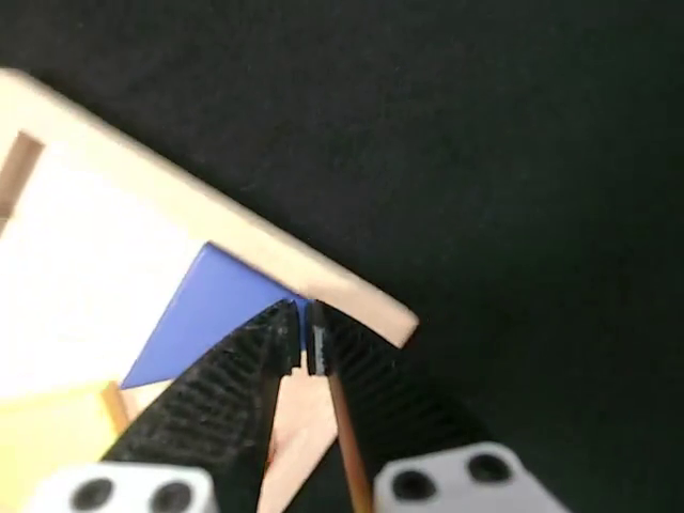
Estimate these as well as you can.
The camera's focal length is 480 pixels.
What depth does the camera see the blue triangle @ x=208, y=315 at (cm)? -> 13.4
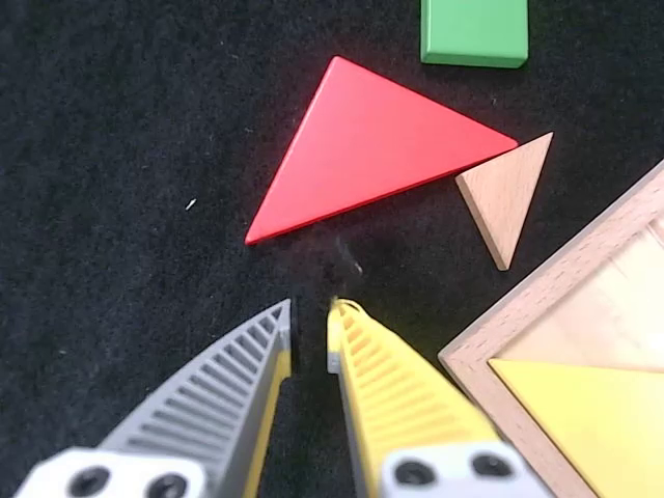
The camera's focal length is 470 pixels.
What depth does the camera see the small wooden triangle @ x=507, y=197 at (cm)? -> 15.1
